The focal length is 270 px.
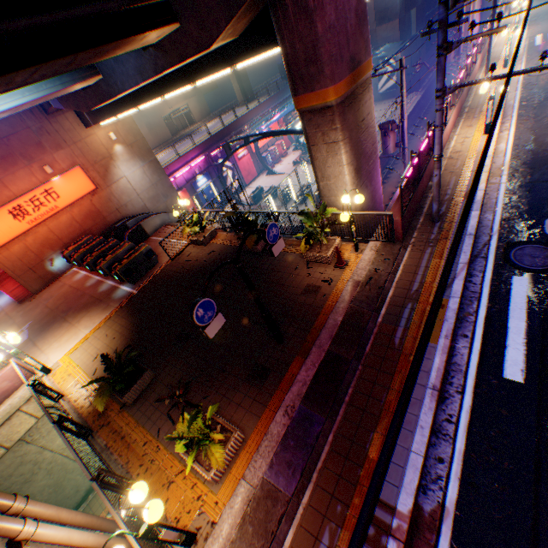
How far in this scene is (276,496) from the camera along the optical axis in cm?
539

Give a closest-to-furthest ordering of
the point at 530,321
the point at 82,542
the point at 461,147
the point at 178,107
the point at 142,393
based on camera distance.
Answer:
the point at 82,542
the point at 530,321
the point at 142,393
the point at 461,147
the point at 178,107

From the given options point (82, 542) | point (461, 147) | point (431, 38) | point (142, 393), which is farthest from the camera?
point (431, 38)

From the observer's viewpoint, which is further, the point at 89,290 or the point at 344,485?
the point at 89,290

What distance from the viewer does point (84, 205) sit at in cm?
1797

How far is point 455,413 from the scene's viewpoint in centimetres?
567

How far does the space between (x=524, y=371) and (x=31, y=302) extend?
72.4 ft

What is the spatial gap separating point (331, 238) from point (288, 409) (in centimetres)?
606

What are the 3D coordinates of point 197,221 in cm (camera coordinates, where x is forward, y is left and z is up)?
(1363, 381, 262)

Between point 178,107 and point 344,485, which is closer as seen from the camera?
point 344,485

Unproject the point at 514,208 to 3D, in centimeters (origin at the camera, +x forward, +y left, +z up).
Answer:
(931, -816, 223)

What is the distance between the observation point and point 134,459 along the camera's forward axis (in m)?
6.86

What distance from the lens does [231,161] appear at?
32.7 m

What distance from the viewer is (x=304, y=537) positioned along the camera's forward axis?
16.1 feet

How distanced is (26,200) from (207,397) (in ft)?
54.2

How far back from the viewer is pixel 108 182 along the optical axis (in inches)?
744

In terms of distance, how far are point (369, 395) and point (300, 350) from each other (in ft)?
6.68

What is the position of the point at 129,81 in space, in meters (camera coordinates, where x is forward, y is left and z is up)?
(10.71, 5.64, 7.51)

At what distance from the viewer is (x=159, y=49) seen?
9.00 metres

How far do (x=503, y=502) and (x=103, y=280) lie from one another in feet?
56.4

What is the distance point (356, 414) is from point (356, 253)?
544 cm

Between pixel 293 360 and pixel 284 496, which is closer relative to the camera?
pixel 284 496

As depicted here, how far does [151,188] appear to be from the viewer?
2130cm
